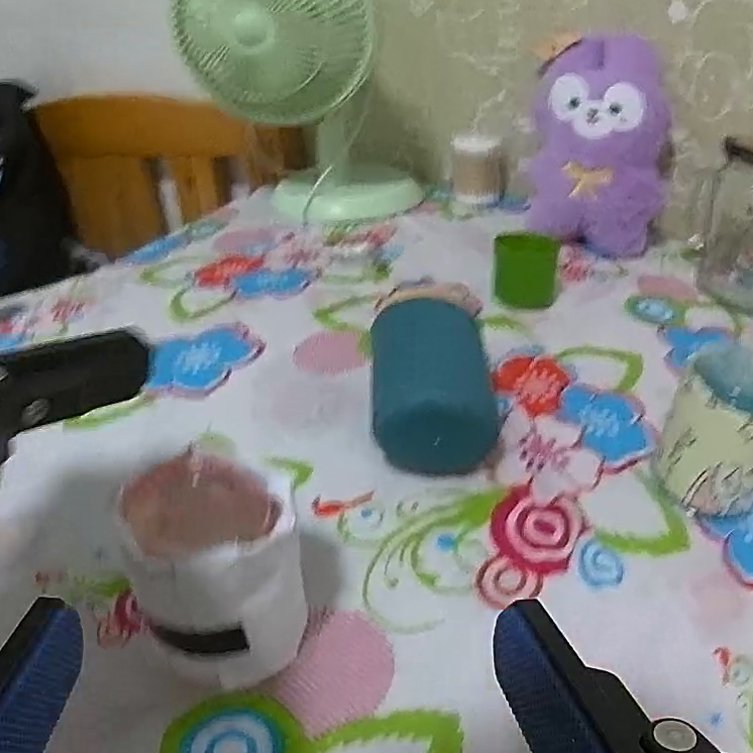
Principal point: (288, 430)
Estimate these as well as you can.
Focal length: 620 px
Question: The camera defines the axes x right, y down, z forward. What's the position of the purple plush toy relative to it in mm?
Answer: 289, -303, 458

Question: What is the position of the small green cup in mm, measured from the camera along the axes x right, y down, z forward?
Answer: 173, -136, 418

